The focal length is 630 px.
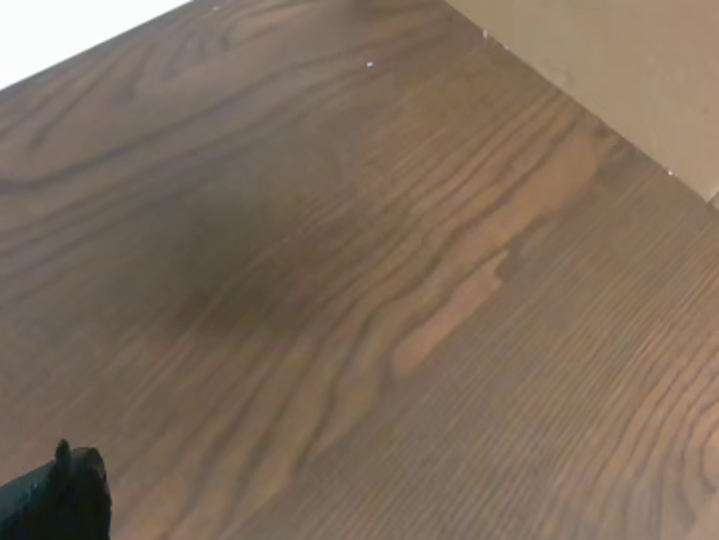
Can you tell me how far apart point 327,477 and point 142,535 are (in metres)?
0.099

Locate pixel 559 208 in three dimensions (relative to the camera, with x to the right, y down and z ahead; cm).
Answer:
(14.9, -4.6, 45.4)

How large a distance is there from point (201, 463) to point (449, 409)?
144 mm

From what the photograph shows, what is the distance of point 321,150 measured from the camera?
46.7 centimetres

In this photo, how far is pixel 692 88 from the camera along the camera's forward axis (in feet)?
1.377

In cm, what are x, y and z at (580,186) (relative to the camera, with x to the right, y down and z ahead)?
(16.9, -6.3, 46.4)

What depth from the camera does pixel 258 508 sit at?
0.343 meters

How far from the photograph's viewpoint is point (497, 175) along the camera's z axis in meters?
0.465

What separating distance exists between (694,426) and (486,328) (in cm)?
14.5

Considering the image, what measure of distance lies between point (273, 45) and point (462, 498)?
37.5 cm

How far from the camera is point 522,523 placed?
344 millimetres

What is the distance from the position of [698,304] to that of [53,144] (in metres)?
0.465

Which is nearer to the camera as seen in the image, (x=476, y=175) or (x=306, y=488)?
(x=306, y=488)

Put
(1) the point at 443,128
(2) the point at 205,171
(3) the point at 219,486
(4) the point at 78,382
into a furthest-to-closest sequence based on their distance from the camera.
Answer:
(1) the point at 443,128 > (2) the point at 205,171 > (4) the point at 78,382 > (3) the point at 219,486

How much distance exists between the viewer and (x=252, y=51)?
1.677ft

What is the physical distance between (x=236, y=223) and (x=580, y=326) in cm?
24.0

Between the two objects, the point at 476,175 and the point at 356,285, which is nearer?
the point at 356,285

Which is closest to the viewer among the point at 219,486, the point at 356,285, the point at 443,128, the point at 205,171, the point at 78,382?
the point at 219,486

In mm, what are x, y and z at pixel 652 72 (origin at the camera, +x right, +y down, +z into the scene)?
(213, -144, 438)

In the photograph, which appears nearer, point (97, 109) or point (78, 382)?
point (78, 382)

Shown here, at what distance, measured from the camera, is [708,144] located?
43.7 centimetres

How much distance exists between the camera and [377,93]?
49.8 centimetres

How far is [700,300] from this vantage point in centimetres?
42.2
